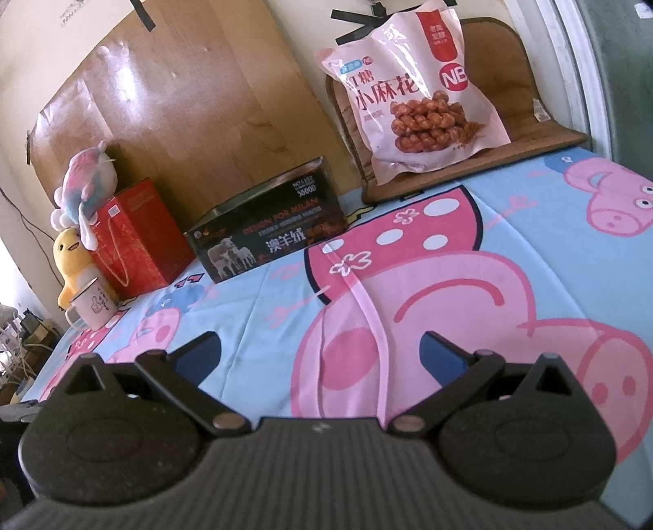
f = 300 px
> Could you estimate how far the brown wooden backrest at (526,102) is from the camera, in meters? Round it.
0.39 m
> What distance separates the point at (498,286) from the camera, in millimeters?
179 mm
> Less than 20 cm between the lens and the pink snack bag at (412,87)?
no
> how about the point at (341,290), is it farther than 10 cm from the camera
yes
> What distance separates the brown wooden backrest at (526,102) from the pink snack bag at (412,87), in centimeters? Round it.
25 cm
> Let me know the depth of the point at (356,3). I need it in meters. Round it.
0.36 m
